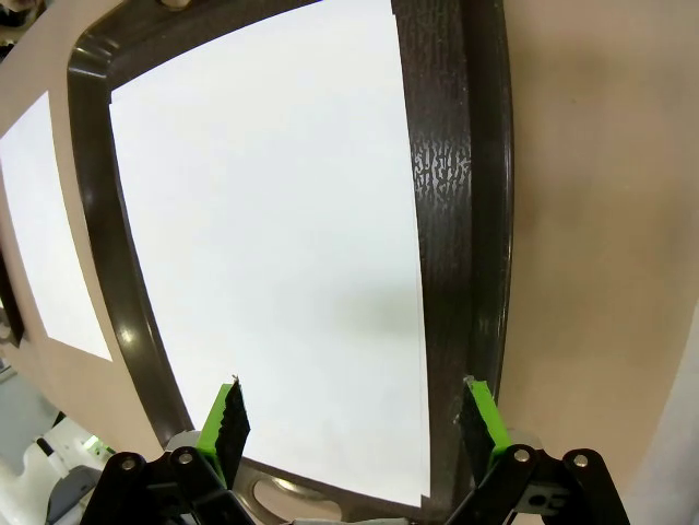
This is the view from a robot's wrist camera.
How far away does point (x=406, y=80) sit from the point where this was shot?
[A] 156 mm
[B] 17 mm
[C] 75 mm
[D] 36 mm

[A] 156 mm

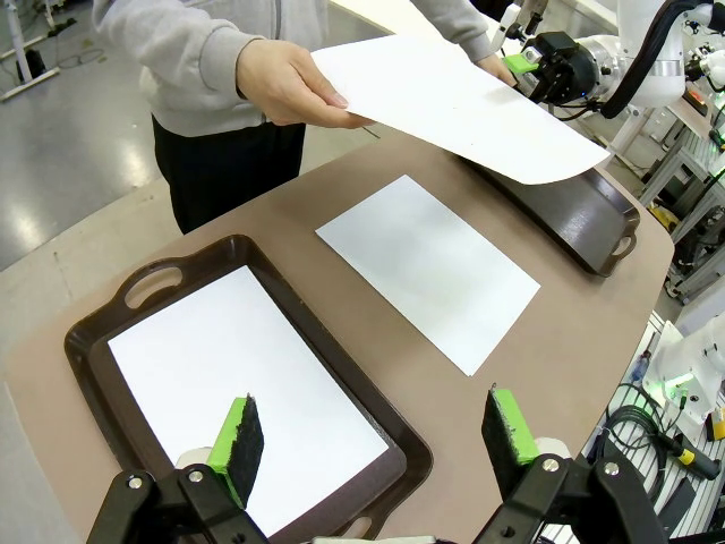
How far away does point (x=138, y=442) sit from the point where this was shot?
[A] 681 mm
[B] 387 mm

[B] 387 mm

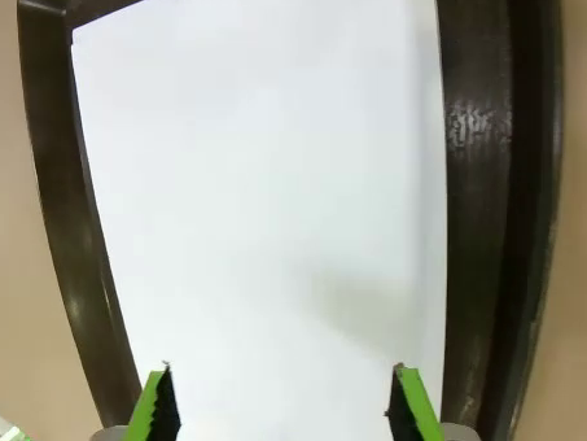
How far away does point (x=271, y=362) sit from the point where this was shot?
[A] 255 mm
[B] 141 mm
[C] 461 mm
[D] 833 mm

[A] 255 mm

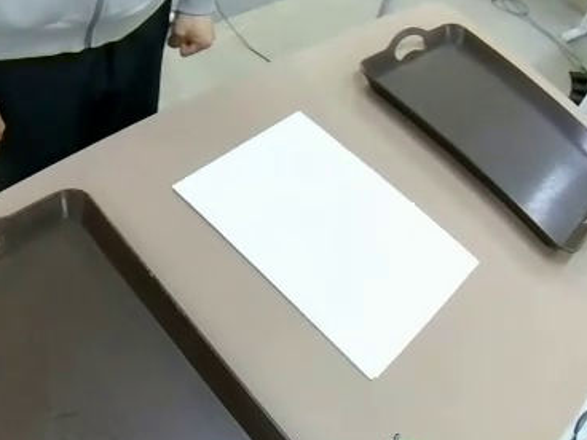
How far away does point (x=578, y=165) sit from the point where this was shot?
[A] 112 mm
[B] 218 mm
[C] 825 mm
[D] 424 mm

[C] 825 mm

